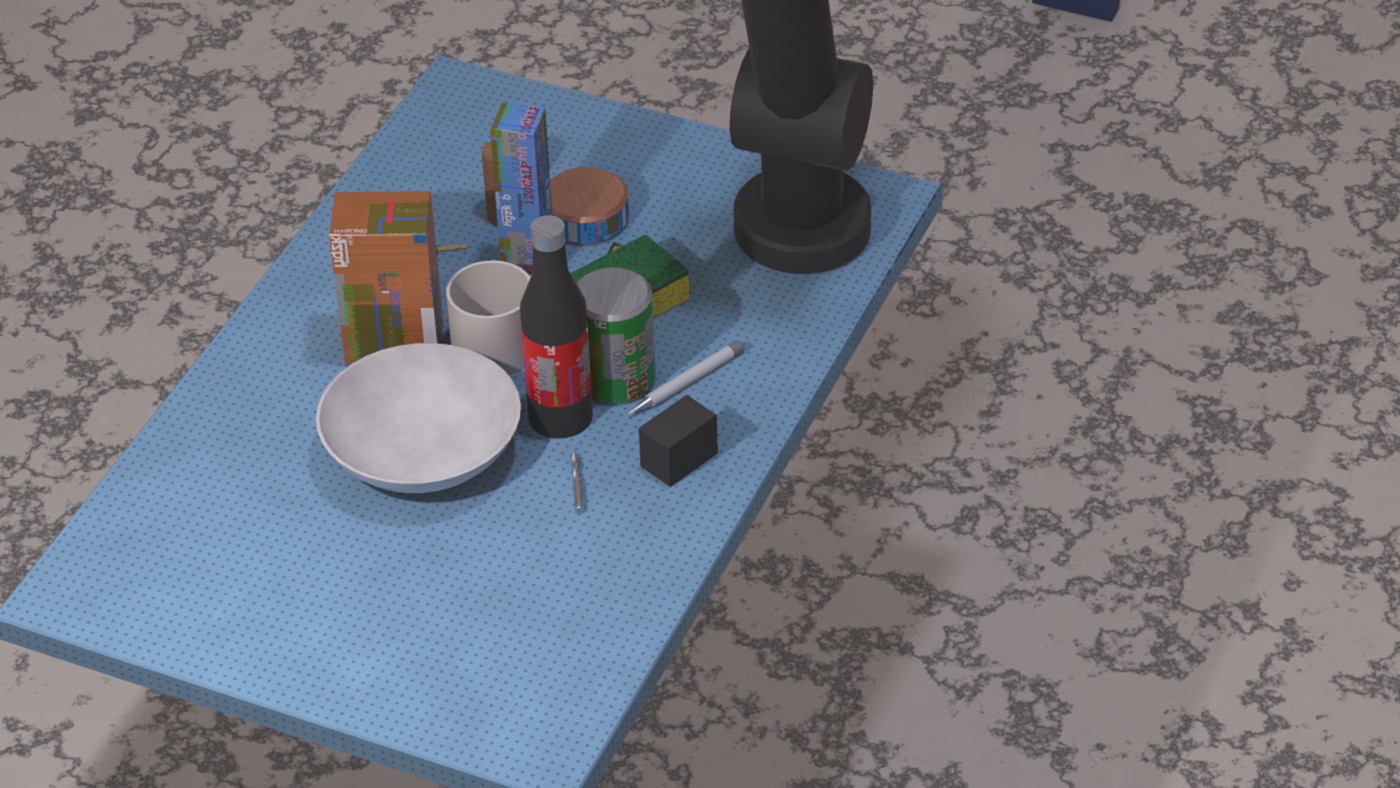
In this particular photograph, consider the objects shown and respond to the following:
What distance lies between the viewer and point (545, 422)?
3233 millimetres

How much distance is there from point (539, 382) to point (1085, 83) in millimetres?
1631

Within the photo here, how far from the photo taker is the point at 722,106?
4623 mm

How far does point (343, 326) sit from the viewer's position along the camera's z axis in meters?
3.29

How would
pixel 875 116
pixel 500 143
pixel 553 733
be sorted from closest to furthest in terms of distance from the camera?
1. pixel 553 733
2. pixel 500 143
3. pixel 875 116

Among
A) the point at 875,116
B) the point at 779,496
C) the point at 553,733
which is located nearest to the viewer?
the point at 553,733

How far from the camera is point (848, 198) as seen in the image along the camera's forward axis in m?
3.43

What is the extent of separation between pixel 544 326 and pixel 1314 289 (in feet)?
4.87

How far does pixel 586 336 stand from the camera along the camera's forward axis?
10.454ft

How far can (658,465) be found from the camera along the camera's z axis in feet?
10.46

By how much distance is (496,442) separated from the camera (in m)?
3.21

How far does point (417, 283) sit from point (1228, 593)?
1.16 m

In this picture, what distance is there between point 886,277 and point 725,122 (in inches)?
48.50

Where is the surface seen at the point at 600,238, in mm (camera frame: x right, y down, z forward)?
(-97, -152, 3436)

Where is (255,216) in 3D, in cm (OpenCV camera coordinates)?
(-56.6, -22.6, 448.1)

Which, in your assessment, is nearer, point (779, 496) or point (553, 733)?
point (553, 733)

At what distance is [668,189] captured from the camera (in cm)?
350.1

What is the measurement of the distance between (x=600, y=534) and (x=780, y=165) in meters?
0.43

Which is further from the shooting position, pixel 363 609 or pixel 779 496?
pixel 779 496

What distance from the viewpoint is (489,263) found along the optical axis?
10.866ft

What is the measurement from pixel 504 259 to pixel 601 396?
0.20 m

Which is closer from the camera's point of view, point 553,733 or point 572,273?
point 553,733

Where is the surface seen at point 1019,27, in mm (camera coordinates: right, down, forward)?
(430, -493, 4732)
